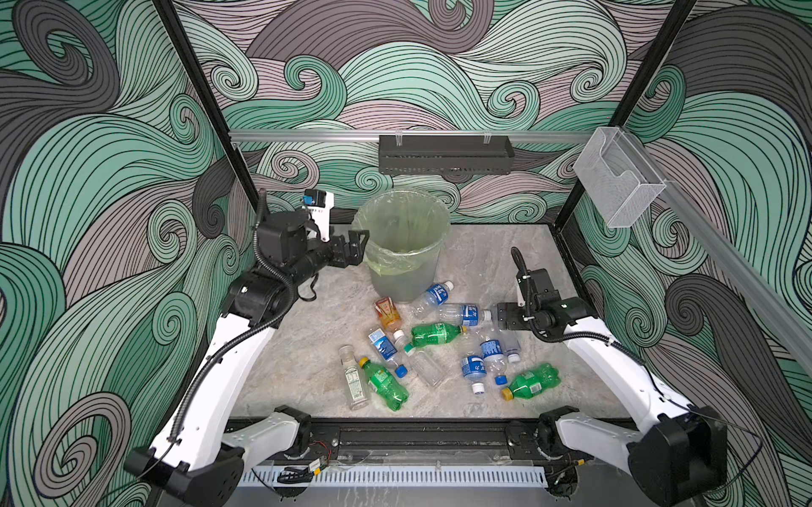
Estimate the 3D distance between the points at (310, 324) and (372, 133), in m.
0.630
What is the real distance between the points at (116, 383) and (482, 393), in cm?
81.3
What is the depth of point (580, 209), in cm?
114.2
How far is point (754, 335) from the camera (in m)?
0.591
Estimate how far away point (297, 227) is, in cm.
45.5
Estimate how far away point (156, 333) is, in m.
0.720
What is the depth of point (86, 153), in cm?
55.5
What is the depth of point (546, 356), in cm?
89.4
